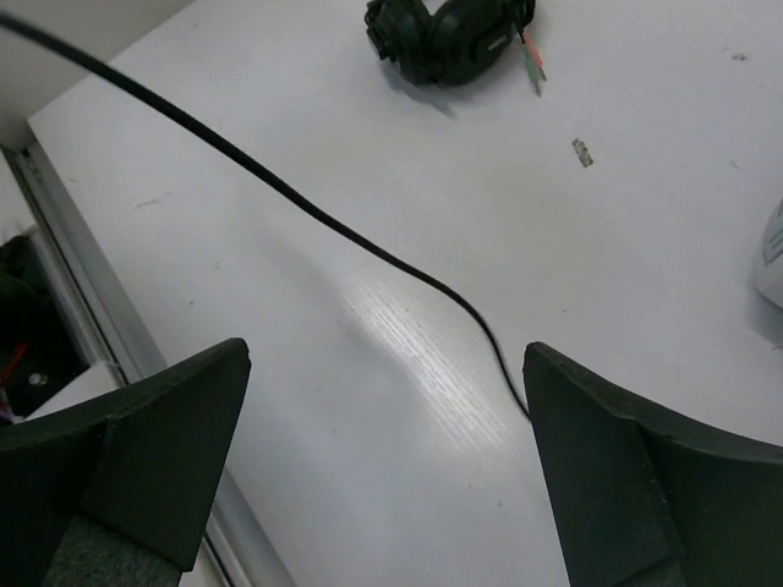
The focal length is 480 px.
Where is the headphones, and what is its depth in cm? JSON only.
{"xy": [449, 45], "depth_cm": 41.5}
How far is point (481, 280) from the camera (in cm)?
37.7
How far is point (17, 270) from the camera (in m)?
0.479
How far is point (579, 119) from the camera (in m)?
0.423
